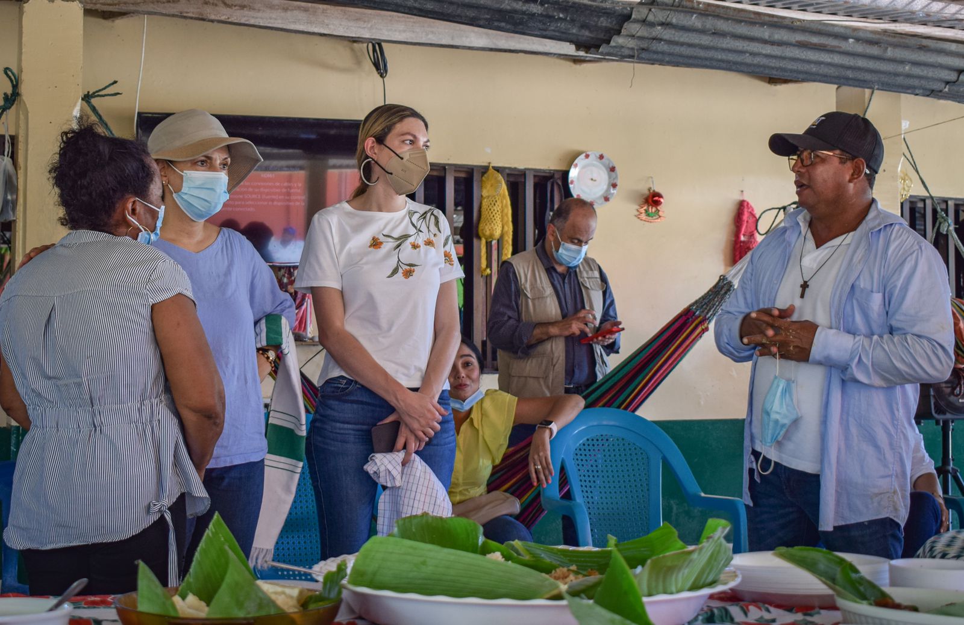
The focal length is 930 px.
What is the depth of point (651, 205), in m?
4.641
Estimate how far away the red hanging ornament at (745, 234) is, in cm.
477.0
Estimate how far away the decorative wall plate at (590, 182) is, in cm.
453.1
